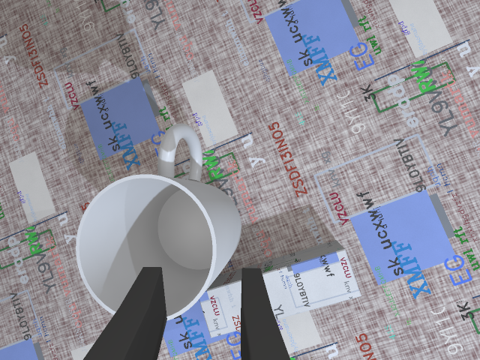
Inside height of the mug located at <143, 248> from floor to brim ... 11cm
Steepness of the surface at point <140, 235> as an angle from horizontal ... 88°
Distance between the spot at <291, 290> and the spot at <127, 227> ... 13cm
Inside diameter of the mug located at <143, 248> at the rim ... 8cm
